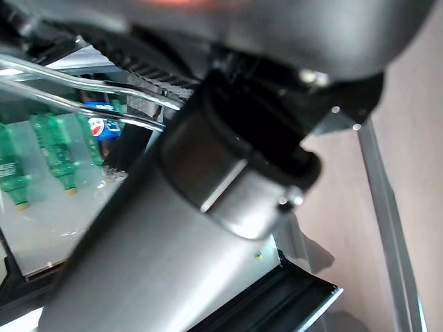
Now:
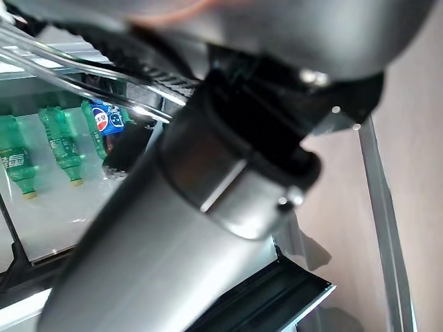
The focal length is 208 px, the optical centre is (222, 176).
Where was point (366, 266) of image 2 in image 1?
[371, 267]
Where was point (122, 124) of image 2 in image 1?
[118, 129]
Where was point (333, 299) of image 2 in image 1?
[340, 303]
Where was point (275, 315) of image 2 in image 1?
[281, 323]
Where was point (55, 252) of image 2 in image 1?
[50, 265]
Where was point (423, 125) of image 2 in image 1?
[424, 122]
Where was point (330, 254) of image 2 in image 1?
[333, 256]
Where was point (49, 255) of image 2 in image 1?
[44, 269]
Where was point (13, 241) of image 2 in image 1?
[6, 255]
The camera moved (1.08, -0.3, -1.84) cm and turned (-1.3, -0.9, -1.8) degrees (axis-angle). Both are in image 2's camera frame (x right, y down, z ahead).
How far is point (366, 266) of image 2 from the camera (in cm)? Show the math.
In image 1: (371, 267)
Lens distortion: small
Without the rotation = (371, 267) rotated by (1.3, 0.9, 1.8) degrees = (372, 267)
Disparity in x = 372 − 366 = 6 px, too small to triangulate
Depth by eye ≈ 85.3 cm
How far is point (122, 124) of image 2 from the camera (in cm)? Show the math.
In image 1: (118, 129)
Lens distortion: small
Without the rotation = (118, 129) rotated by (1.3, 0.9, 1.8) degrees = (123, 121)
Disparity in y = 121 − 124 = -3 px, too small to triangulate
Depth by eye ≈ 46.1 cm
